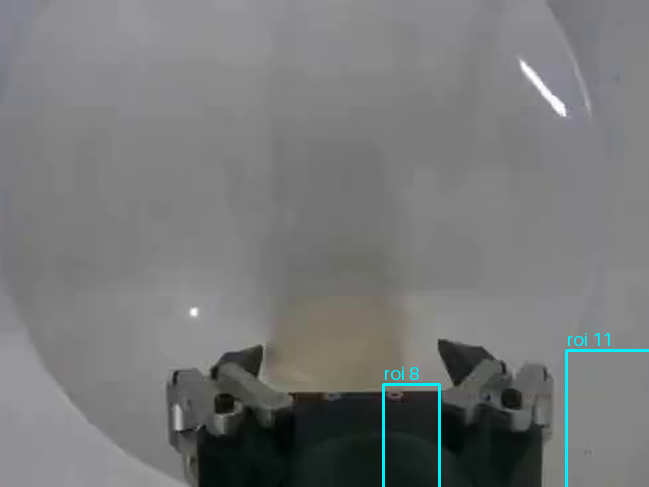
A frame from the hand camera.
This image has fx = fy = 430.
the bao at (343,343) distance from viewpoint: 25cm
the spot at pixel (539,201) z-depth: 25cm
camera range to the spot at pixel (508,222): 25cm
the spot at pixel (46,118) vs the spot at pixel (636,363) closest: The spot at pixel (46,118)
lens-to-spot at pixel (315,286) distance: 24cm
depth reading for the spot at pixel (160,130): 22cm
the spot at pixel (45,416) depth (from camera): 23cm
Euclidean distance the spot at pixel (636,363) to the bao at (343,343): 21cm
